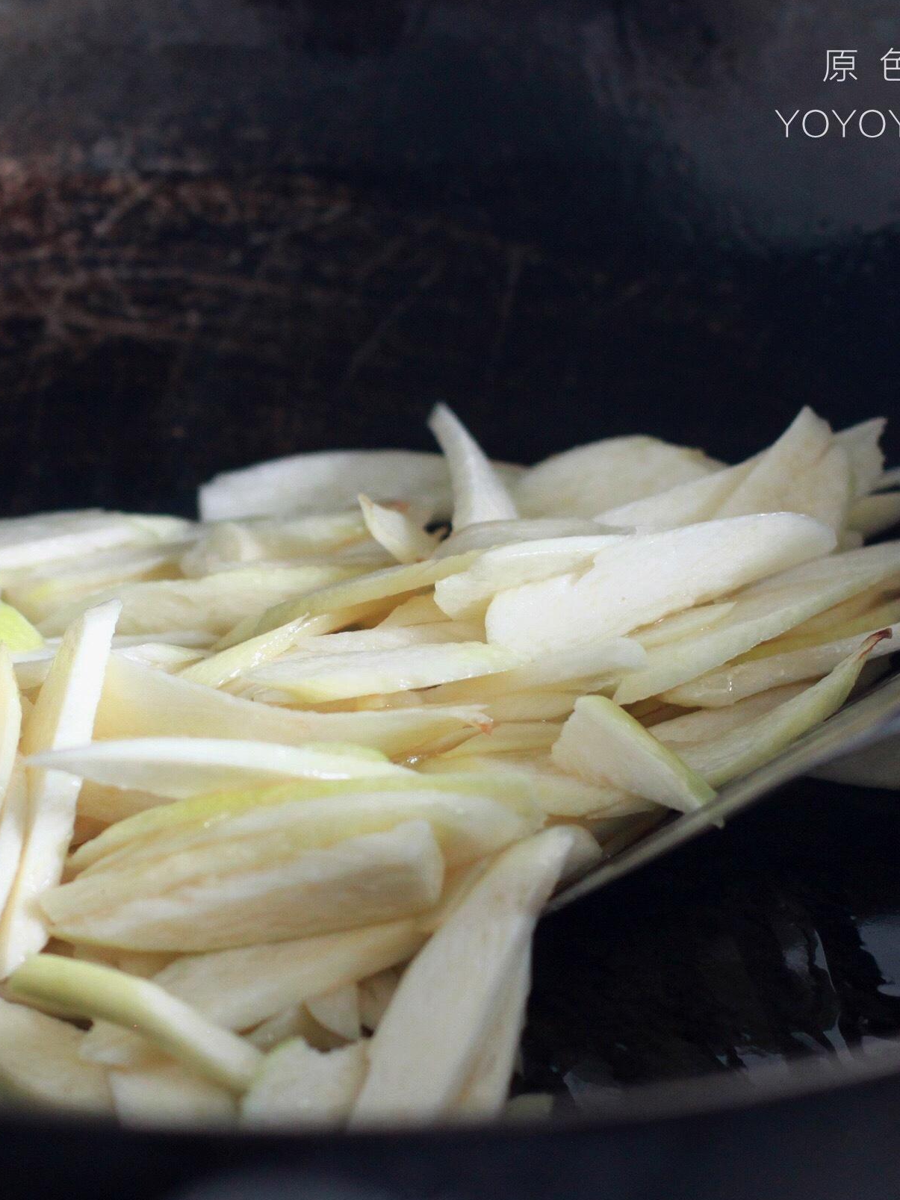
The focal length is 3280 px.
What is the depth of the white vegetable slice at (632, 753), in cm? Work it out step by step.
Edge pixels: (566, 721), (712, 799)
Real size: about 2.1 cm
Apparent size = sqrt((712 - 566)^2 + (799 - 721)^2) = 166 px
Distance = focal length * real size / apparent size = 3280 * 2.1 / 166 = 41.5 cm
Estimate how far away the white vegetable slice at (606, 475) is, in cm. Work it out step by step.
Edge pixels: (520, 515), (698, 450)
Real size: about 2.7 cm
Apparent size = sqrt((698 - 520)^2 + (515 - 450)^2) = 189 px
Distance = focal length * real size / apparent size = 3280 * 2.7 / 189 = 46.9 cm
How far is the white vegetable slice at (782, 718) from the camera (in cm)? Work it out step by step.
Edge pixels: (674, 750), (874, 640)
Real size: about 2.9 cm
Apparent size = sqrt((874 - 674)^2 + (750 - 640)^2) = 228 px
Distance = focal length * real size / apparent size = 3280 * 2.9 / 228 = 41.7 cm
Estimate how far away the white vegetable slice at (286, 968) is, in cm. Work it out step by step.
Edge pixels: (155, 984), (424, 941)
Real size: about 3.3 cm
Apparent size = sqrt((424 - 155)^2 + (984 - 941)^2) = 272 px
Distance = focal length * real size / apparent size = 3280 * 3.3 / 272 = 39.8 cm
